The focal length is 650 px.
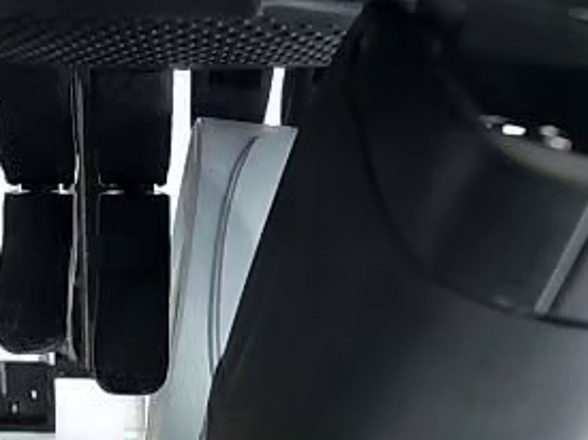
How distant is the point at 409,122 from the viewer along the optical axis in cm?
6.3

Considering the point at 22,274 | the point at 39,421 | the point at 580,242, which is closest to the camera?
the point at 580,242

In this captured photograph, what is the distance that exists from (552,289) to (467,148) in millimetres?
15

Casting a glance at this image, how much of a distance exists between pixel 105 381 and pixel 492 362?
85 millimetres

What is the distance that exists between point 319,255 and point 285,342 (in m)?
0.013

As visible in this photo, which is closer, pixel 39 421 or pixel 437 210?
pixel 437 210

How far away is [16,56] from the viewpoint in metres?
0.091

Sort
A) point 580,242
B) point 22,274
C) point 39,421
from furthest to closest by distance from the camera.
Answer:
point 39,421 > point 22,274 > point 580,242

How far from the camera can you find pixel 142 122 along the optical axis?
0.406 ft

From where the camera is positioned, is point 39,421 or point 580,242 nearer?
point 580,242

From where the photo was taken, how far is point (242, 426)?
85 mm

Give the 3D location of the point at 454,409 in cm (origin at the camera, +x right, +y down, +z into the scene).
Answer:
(1.6, 1.9, 7.0)

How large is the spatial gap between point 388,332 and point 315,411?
0.015m

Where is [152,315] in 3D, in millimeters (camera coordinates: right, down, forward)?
(-29, 19, 127)

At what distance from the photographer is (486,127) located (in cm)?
6.0

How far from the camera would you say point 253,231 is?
117 mm

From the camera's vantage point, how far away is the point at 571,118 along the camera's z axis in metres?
0.068

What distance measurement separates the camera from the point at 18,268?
0.130 m

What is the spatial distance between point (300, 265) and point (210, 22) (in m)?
0.034

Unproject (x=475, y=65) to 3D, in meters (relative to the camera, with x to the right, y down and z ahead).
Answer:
(0.017, -0.015, 0.064)

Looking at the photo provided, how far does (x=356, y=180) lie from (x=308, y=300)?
15 millimetres

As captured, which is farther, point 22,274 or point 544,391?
point 22,274

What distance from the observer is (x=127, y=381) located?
126 millimetres
